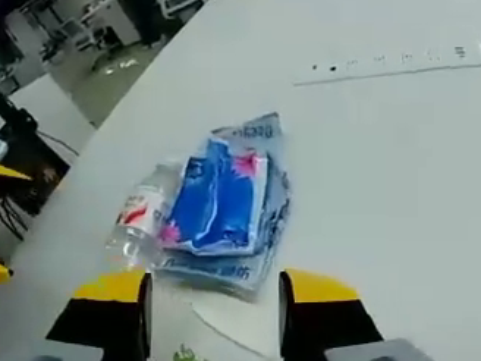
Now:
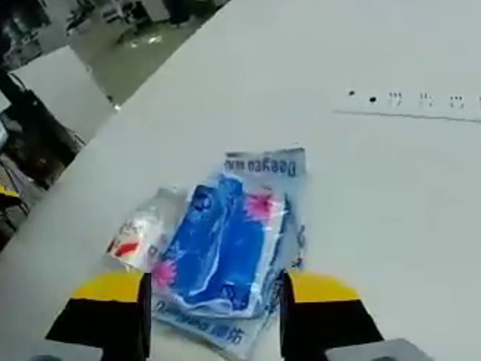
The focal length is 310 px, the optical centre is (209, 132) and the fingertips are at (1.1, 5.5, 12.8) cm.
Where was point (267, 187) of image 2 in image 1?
[250, 148]
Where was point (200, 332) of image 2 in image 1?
[210, 275]
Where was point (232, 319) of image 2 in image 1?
[236, 256]
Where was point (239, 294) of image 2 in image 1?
[239, 235]
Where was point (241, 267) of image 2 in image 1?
[237, 214]
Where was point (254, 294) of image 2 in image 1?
[252, 236]
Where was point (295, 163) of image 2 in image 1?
[271, 127]
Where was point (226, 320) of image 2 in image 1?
[231, 259]
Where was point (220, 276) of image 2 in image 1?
[220, 221]
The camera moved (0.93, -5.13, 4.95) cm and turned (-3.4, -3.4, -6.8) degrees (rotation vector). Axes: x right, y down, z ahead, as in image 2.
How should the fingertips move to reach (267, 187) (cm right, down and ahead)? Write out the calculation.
Same point in image 1: (250, 148)
Lens distortion: small
With the camera's turn undone = (250, 148) rotated by (3.4, 3.4, 6.8) degrees = (268, 136)
Disparity in y = 136 − 187 = -51 px
Pixels from centre = 136 − 132 = 4 px
Depth = (focal length × move down − pixels from centre × move ahead) / disparity = (310 × (-5.13) − 4 × 4.95) / (-51) = (-1590.3 − 19.8) / (-51) = -1610.1 / (-51) = 31.6 cm
Right of the camera ≈ 6.1 cm
Down from the camera ≈ 5.7 cm
Offset = (right, down, depth) − fingertips = (6.1, 5.7, 31.6) − (1.1, 5.5, 12.8) = (5.0, 0.2, 18.8) cm
Between the fingers? no
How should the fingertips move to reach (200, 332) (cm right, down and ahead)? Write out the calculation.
Same point in image 1: (210, 275)
Lens distortion: too large to triangulate
Estimated depth ≈ 21.8 cm
Right of the camera ≈ -0.8 cm
Down from the camera ≈ 16.6 cm
Offset = (right, down, depth) − fingertips = (-0.8, 16.6, 21.8) − (1.1, 5.5, 12.8) = (-1.9, 11.1, 9.0) cm
Between the fingers? no
